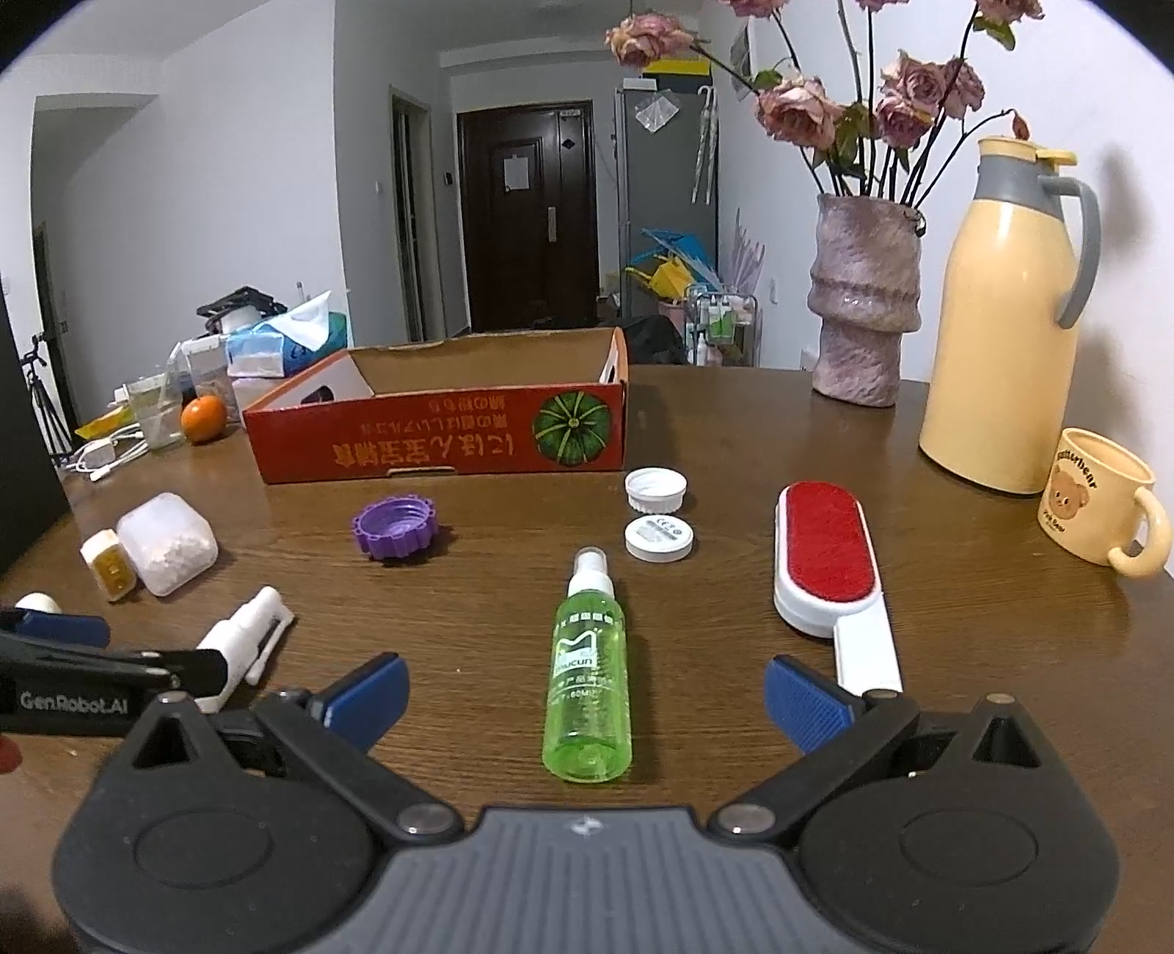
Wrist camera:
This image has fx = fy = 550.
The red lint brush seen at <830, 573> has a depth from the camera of 25 cm.
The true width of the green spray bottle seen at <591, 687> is 3 cm.
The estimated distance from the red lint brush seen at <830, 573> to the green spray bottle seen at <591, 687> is 14 cm.
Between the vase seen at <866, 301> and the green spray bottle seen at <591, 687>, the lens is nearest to the green spray bottle.
